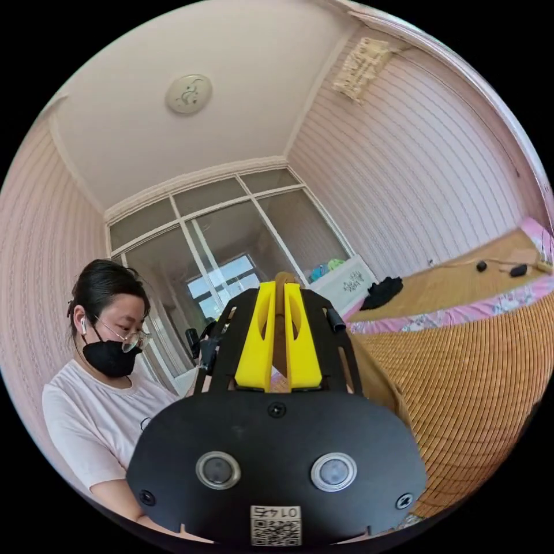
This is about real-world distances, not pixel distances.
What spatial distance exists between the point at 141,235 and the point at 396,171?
8.119 ft

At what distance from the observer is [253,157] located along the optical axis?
1.632 metres

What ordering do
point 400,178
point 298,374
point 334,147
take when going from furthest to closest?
point 334,147 → point 400,178 → point 298,374

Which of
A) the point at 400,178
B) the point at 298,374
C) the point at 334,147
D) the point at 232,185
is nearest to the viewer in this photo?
the point at 298,374

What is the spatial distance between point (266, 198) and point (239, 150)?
2.146 ft

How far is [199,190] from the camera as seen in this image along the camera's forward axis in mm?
1496

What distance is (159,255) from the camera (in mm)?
1345

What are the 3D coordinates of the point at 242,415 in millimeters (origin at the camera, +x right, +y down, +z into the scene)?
(-12, 43, 41)

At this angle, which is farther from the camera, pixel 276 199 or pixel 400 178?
pixel 276 199

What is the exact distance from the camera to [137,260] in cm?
125.6

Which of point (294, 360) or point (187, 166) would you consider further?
point (187, 166)

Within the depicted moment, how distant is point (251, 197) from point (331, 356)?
6.299 feet

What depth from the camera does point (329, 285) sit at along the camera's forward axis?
1.606 meters

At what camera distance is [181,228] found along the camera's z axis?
142.9 cm

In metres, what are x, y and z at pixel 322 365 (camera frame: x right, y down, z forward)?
(0.019, 0.035, 0.063)

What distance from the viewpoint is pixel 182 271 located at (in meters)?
1.418

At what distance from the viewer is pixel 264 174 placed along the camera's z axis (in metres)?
1.789

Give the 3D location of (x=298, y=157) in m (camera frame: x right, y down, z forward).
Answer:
(0.265, -1.613, 1.699)

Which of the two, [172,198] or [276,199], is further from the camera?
[276,199]

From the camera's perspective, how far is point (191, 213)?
1.449 metres

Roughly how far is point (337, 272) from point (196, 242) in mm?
1497

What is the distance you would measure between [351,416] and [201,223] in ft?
5.886

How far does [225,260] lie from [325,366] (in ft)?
5.221
